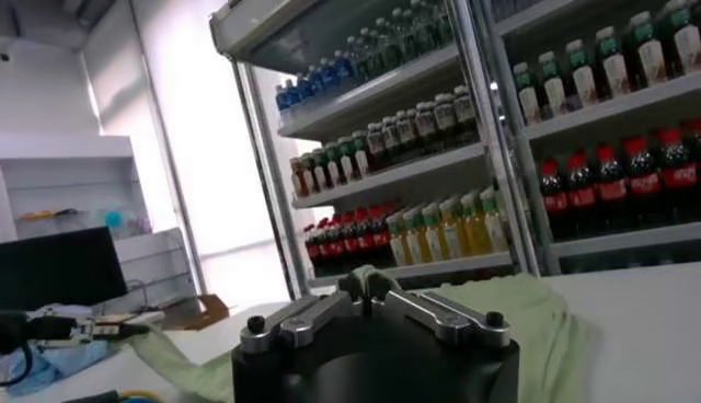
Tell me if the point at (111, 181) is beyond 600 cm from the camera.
No.
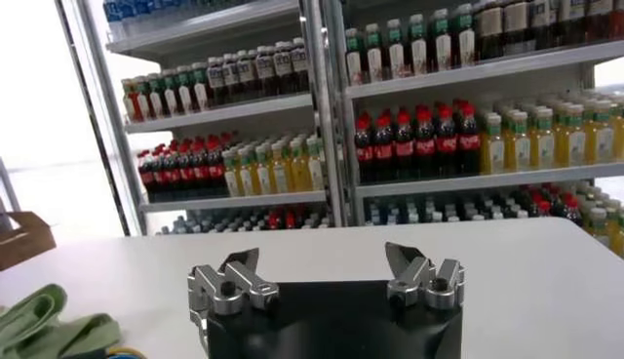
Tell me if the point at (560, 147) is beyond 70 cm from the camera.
Yes.
